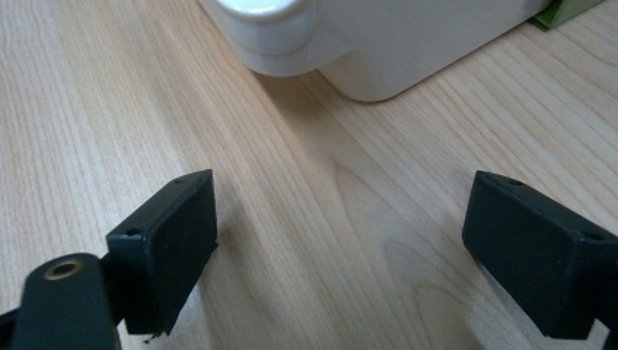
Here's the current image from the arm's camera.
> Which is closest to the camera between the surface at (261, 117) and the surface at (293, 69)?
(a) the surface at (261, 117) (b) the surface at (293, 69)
(b)
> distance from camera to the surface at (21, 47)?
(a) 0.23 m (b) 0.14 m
(b)
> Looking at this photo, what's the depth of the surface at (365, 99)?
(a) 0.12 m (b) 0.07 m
(a)
